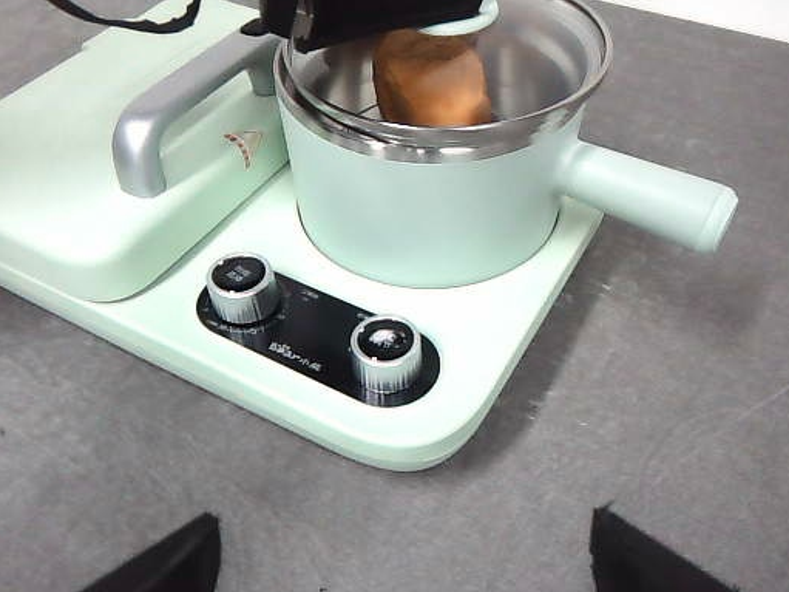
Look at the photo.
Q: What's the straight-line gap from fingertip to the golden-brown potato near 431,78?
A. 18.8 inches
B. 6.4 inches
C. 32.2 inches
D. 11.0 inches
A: D.
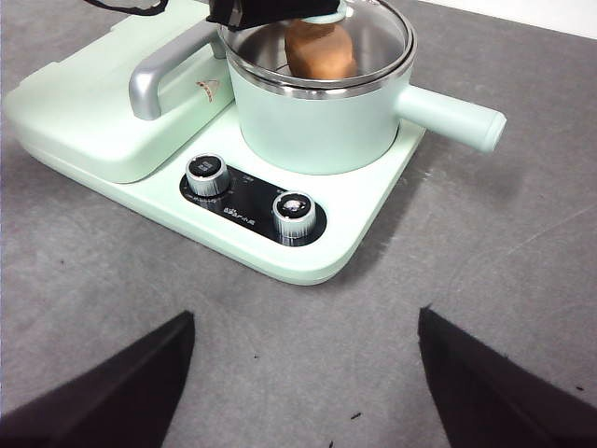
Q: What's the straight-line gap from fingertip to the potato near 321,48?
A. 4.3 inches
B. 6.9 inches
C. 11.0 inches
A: C.
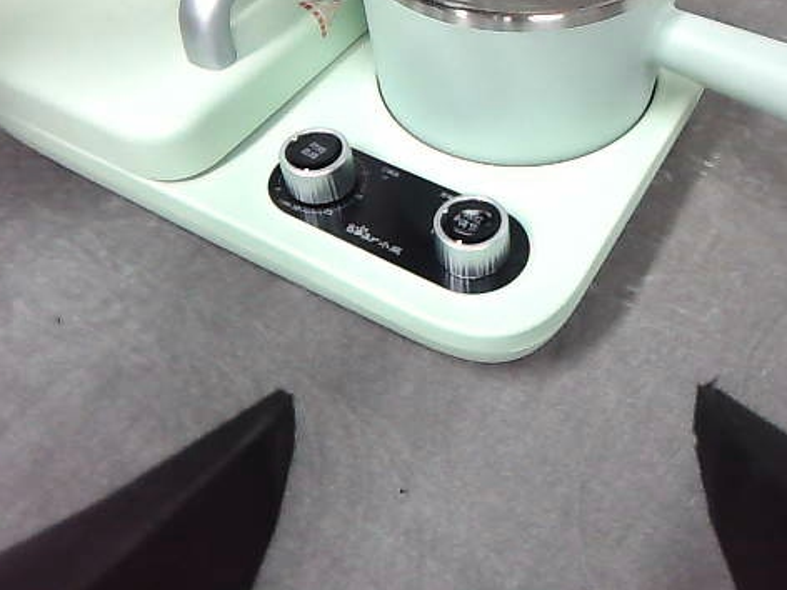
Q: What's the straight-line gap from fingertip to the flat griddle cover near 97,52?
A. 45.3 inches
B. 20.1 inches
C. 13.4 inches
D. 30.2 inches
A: C.
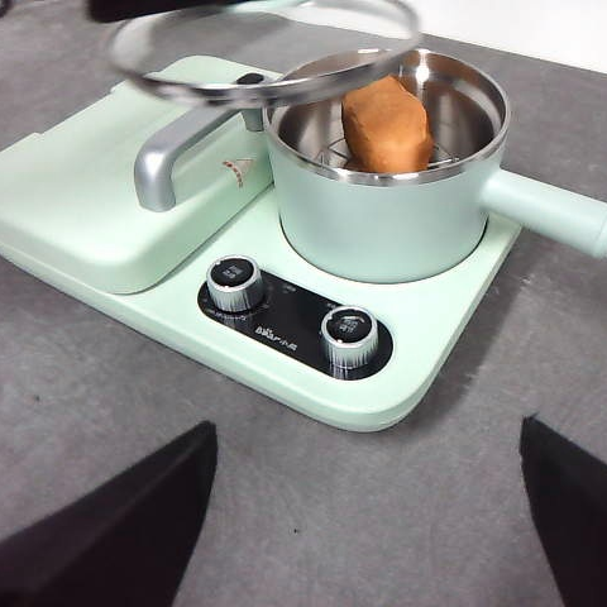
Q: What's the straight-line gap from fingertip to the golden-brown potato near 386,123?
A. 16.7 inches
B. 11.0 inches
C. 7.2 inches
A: B.
